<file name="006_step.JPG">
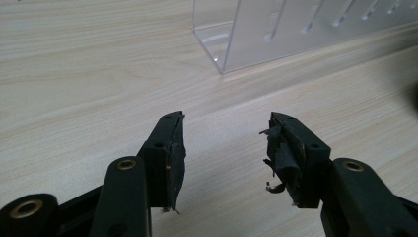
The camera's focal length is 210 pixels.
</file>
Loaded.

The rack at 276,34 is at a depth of 18 cm.
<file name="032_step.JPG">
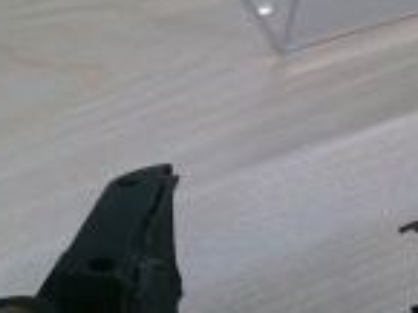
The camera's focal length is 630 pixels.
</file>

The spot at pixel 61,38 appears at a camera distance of 20 cm.
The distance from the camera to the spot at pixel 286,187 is 17 cm.
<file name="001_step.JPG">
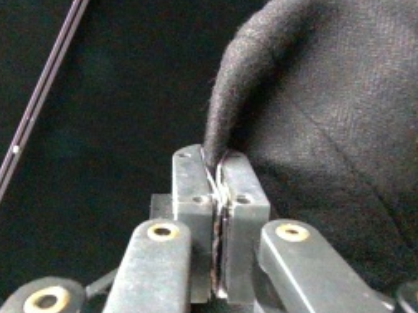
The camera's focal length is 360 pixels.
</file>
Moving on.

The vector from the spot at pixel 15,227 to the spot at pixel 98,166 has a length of 34 cm.
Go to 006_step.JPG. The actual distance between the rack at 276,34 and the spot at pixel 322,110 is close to 8 cm.
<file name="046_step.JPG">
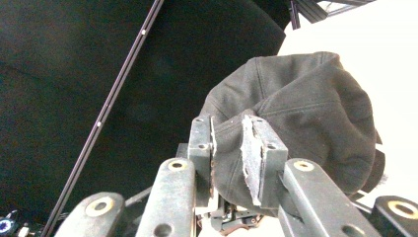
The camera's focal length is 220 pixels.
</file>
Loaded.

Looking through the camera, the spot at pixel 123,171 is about 118 cm away.
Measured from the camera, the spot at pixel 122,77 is 106 cm away.
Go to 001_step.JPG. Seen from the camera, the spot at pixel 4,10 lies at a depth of 95 cm.
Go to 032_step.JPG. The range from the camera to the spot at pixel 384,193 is 17 cm.
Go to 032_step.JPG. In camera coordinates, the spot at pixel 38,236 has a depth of 16 cm.
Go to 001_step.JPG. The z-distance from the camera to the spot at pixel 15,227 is 113 cm.
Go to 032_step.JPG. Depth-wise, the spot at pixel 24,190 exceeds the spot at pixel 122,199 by 7 cm.
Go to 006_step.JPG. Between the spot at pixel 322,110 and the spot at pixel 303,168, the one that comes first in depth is the spot at pixel 303,168.
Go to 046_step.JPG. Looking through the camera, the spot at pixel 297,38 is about 62 cm away.
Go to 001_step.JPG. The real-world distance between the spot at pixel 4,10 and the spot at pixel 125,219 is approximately 76 cm.
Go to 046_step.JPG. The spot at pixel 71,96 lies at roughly 102 cm from the camera.
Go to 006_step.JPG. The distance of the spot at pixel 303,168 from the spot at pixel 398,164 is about 15 cm.
